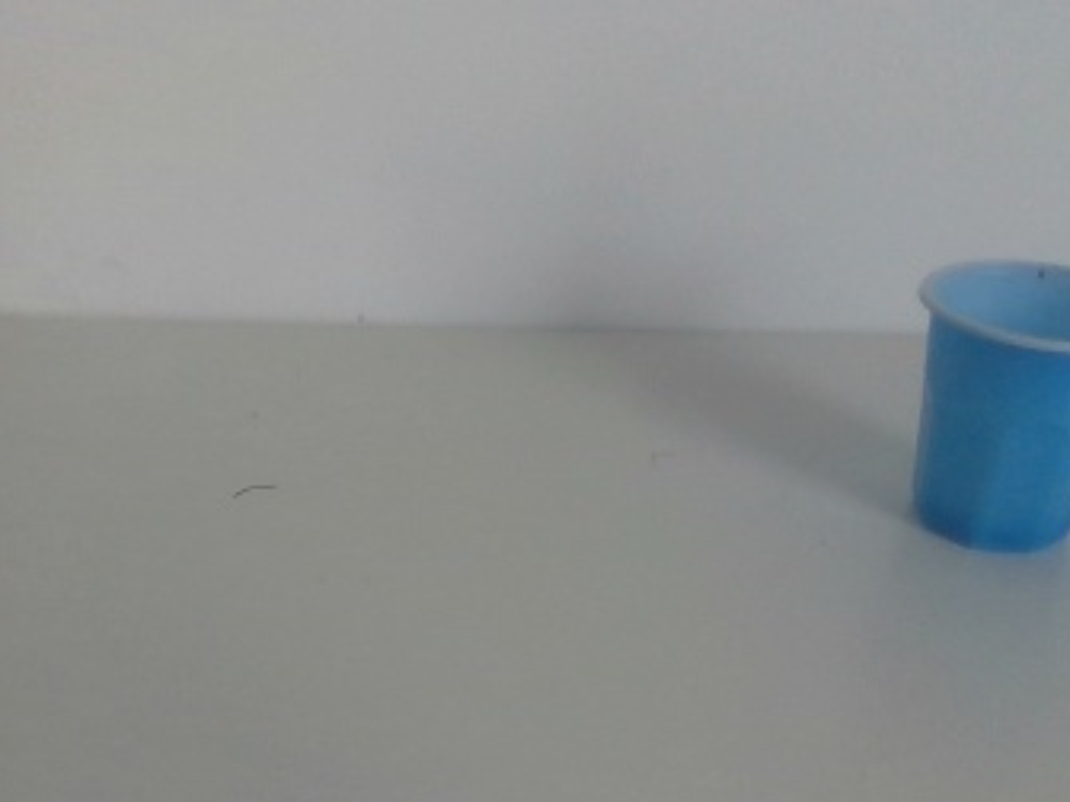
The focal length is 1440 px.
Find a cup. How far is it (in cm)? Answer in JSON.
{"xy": [998, 385], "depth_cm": 43.6}
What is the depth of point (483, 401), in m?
0.57
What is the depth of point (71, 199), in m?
0.62
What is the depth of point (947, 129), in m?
0.59
